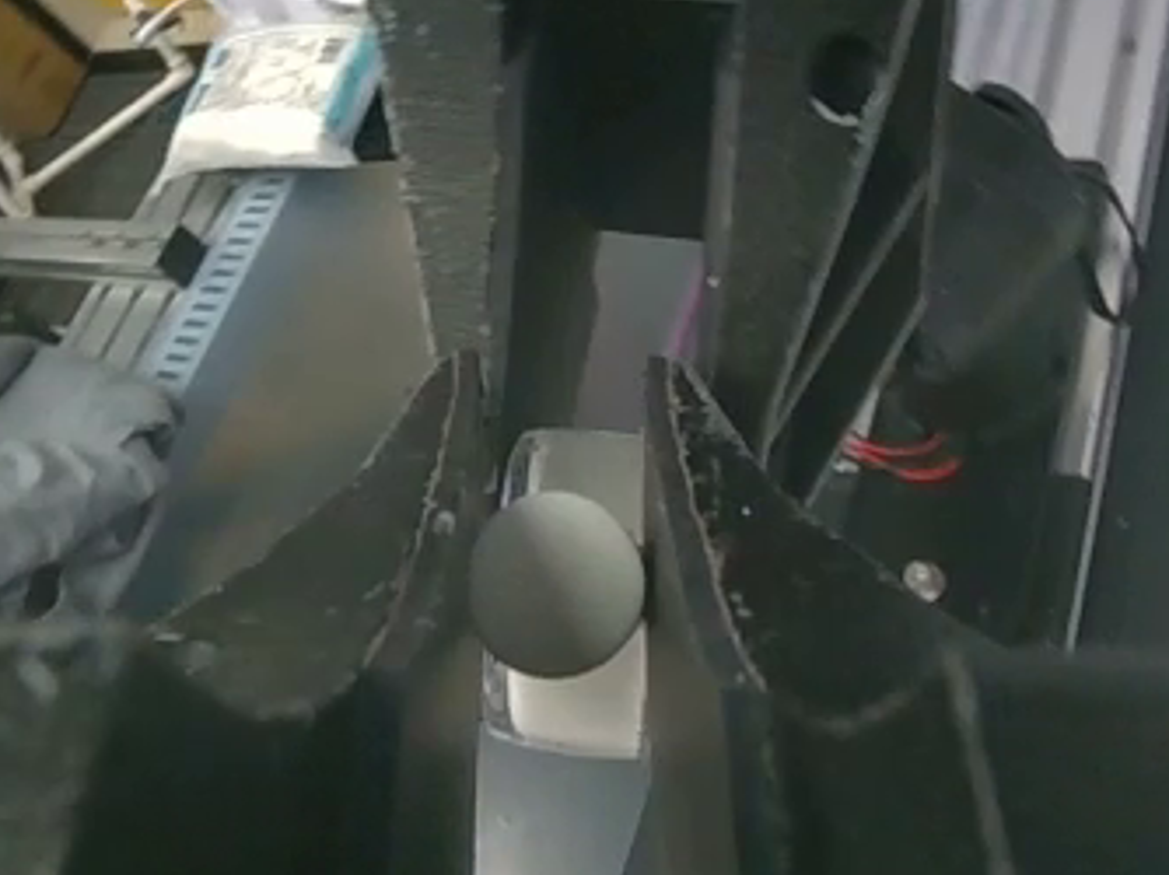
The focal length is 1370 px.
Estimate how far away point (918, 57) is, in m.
0.167
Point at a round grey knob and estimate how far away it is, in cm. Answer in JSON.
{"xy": [558, 582], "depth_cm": 11.4}
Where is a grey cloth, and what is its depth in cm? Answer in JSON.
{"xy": [22, 470], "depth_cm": 63.3}
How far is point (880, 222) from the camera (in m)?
0.177
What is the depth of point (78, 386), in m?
0.686
